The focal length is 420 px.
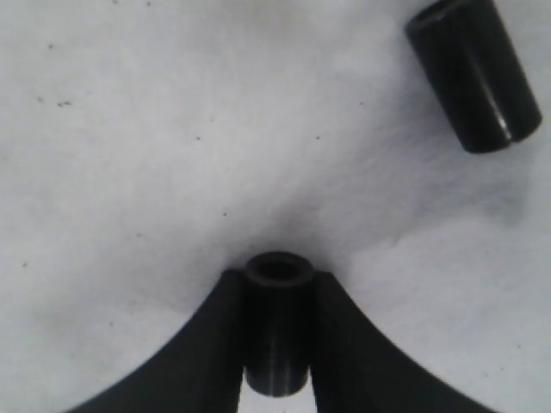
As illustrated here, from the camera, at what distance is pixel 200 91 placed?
103 millimetres

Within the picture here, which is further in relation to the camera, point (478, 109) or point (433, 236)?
point (433, 236)

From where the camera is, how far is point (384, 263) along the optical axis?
12.5cm

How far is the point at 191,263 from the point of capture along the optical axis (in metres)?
0.119

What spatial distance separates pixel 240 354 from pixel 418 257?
0.059 meters

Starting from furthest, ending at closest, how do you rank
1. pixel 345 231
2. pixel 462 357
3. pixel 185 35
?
pixel 462 357 > pixel 345 231 > pixel 185 35

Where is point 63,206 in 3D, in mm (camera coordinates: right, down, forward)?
(-54, 5, 110)

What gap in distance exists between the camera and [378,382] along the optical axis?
0.068 meters

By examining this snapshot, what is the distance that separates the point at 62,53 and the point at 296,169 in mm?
62

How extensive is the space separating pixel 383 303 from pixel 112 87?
9.7cm

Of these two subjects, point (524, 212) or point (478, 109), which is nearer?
point (478, 109)

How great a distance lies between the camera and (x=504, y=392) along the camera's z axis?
0.148 meters

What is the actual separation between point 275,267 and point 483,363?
83 millimetres

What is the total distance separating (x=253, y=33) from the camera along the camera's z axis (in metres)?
0.100

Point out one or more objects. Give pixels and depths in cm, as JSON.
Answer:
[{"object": "sleeve", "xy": [277, 344], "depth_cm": 10.6}]

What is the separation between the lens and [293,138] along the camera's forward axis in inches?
4.31

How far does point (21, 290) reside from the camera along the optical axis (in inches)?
4.58

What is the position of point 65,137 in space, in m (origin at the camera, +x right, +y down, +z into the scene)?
(-0.051, -0.012, 0.104)
